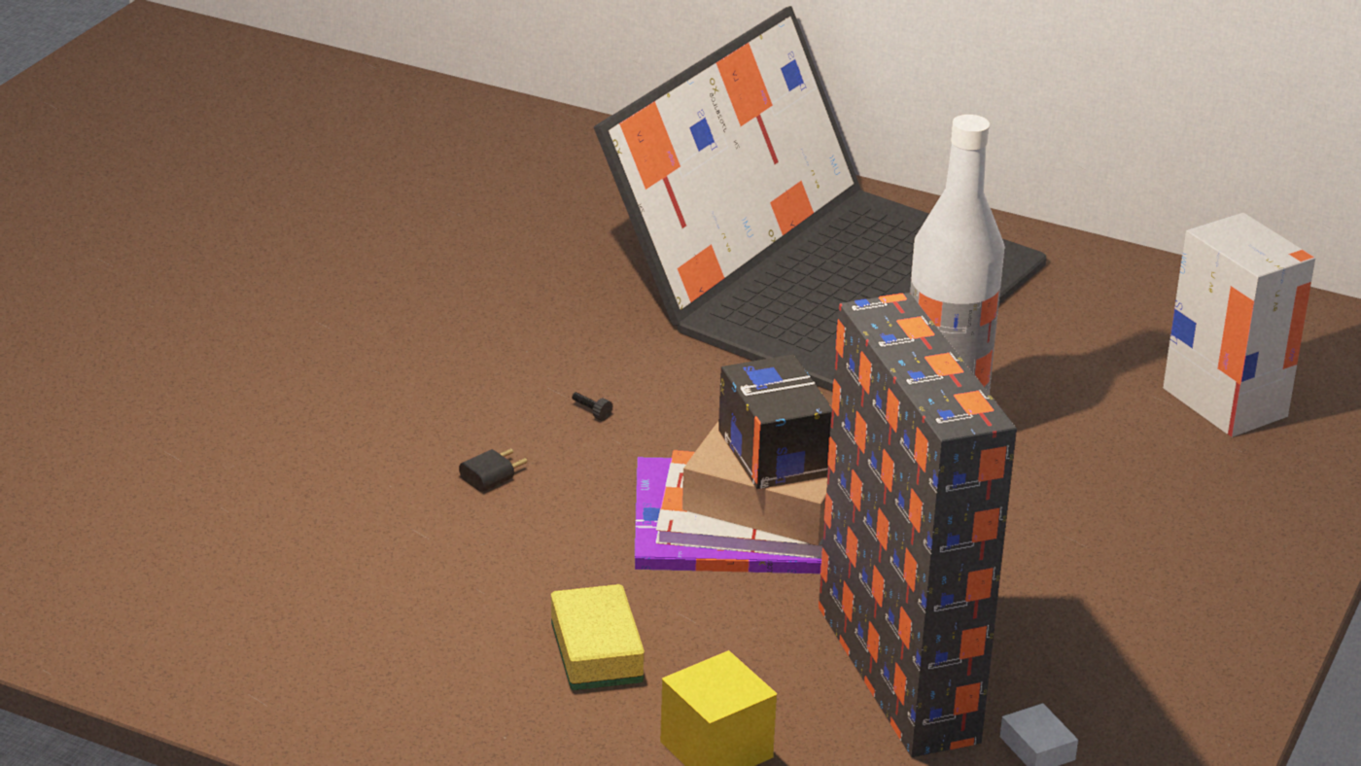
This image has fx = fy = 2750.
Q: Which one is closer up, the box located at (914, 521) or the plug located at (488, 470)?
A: the box
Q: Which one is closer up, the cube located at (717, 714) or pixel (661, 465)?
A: the cube located at (717, 714)
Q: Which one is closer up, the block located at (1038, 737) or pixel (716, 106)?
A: the block located at (1038, 737)
